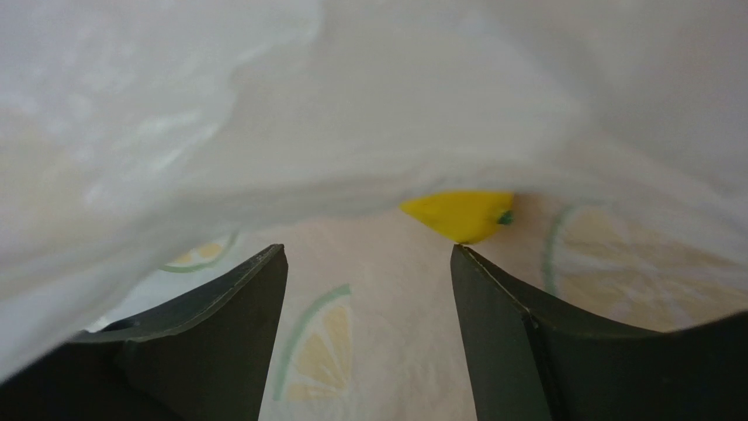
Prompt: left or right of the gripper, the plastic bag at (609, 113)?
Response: right

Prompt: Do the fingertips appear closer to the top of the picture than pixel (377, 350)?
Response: yes

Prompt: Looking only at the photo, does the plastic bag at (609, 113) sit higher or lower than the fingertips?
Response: higher

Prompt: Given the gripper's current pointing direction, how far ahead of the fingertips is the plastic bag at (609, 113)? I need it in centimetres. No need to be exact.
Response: 2 centimeters

